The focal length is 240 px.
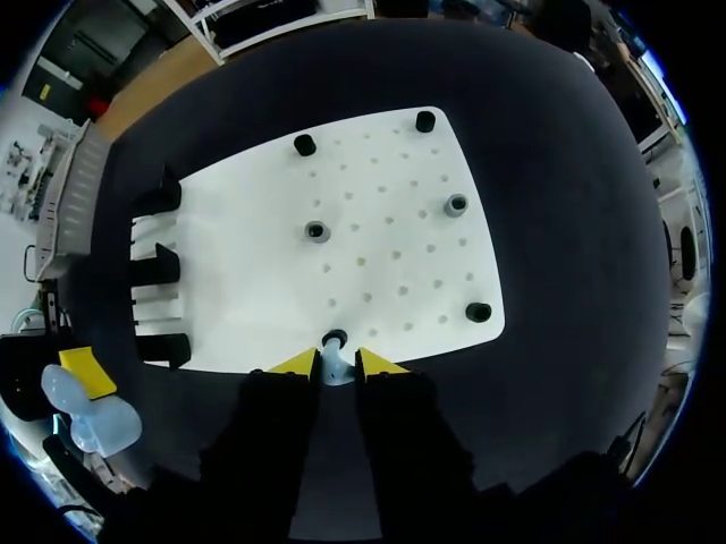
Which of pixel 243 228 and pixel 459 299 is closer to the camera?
pixel 459 299

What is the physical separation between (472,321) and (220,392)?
0.590ft

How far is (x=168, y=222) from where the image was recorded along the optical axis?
16.1cm

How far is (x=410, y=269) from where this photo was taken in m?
0.130

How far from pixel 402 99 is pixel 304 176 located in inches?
3.82

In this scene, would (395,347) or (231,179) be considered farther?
(231,179)

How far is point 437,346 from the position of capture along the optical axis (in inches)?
4.88

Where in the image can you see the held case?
(96, 423)

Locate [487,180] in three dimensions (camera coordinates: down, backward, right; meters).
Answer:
(-0.056, -0.132, 0.092)

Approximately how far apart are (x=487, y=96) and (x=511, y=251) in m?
0.132

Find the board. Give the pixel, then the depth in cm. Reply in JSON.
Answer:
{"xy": [386, 227], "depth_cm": 13.4}

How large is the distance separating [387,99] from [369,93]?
0.051 ft

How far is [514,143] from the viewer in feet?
0.431

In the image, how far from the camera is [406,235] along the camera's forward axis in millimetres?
132

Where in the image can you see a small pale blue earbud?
(337, 367)

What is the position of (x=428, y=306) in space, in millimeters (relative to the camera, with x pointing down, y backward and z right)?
(23, -127, 45)

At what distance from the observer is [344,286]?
135 millimetres

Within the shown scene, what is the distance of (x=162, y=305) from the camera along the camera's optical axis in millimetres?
153

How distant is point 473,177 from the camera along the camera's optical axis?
134 mm
